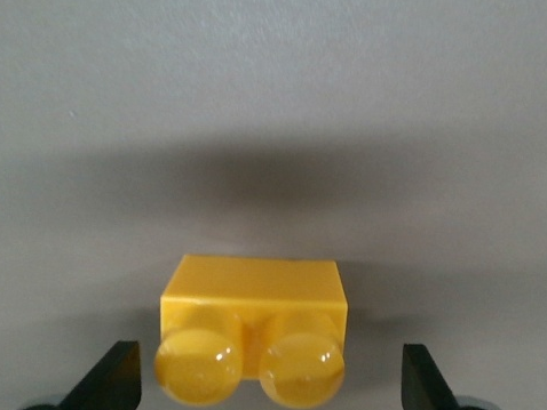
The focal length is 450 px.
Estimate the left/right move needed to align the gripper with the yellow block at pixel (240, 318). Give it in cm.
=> left: 1.0
